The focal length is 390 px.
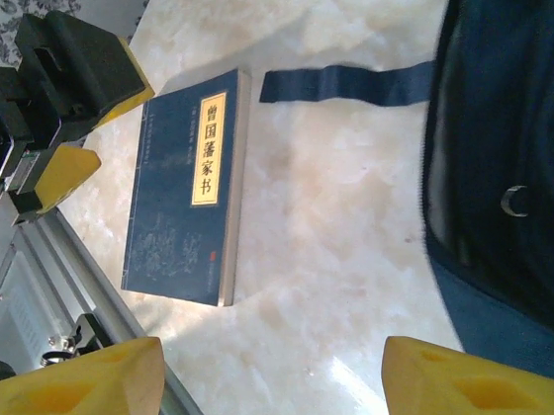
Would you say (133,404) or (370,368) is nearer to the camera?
(133,404)

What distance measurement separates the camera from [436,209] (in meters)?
0.170

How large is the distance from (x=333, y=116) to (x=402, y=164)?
6.2 centimetres

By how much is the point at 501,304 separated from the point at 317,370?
0.131 meters

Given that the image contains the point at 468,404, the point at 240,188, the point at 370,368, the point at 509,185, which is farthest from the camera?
the point at 240,188

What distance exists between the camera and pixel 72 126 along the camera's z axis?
186 mm

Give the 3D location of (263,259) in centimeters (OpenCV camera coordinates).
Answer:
(-1.0, 3.8, 28.4)

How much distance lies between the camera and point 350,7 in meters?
0.276

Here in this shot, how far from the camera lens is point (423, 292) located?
21.8 cm

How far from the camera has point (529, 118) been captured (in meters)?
0.155

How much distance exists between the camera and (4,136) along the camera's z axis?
0.178 meters

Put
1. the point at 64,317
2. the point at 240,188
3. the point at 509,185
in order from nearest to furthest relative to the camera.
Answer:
1. the point at 509,185
2. the point at 240,188
3. the point at 64,317

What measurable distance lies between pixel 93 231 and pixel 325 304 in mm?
288

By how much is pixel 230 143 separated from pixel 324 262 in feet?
0.389

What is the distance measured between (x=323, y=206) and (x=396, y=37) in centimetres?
11.9

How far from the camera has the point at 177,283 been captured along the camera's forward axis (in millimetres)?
315

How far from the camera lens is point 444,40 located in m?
0.192

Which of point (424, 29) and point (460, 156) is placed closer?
point (460, 156)

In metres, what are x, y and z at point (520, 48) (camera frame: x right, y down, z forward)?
(0.107, -0.070, 0.171)

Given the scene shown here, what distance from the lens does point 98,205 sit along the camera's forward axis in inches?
16.56

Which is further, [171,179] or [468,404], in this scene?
[171,179]

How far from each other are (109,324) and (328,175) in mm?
264

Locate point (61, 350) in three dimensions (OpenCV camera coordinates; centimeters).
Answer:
(-22.6, 15.0, 40.0)
